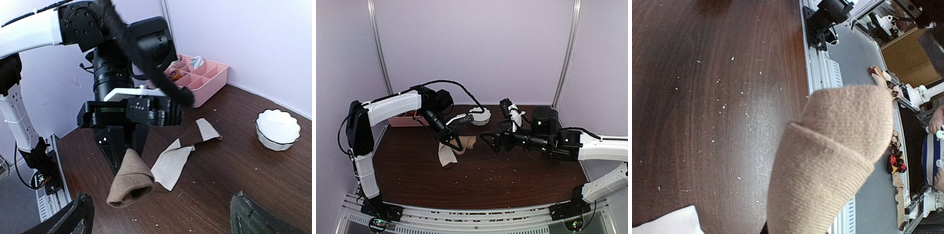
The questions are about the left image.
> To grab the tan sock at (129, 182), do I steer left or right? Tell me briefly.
The answer is left.
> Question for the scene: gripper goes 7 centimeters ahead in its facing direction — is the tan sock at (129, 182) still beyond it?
No
